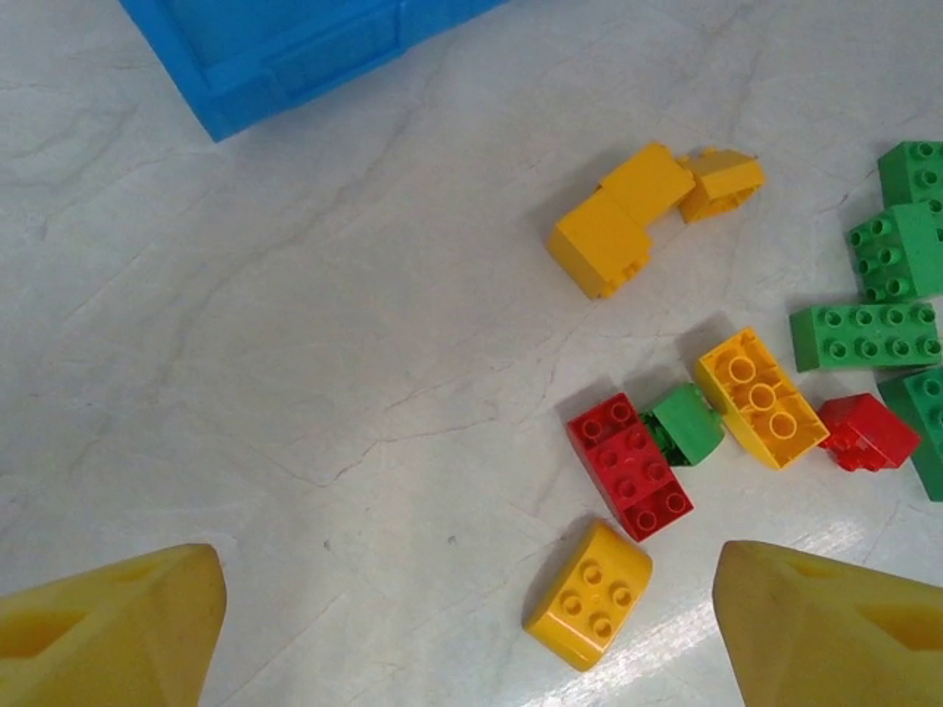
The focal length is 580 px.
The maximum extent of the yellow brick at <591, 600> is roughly 5.9 cm.
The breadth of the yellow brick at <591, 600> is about 3.4 cm.
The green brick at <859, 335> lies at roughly 28.7 cm from the camera.
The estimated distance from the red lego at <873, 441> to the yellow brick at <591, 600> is 14.9 cm.
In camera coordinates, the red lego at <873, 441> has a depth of 26.4 cm.
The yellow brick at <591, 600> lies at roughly 25.8 cm from the camera.
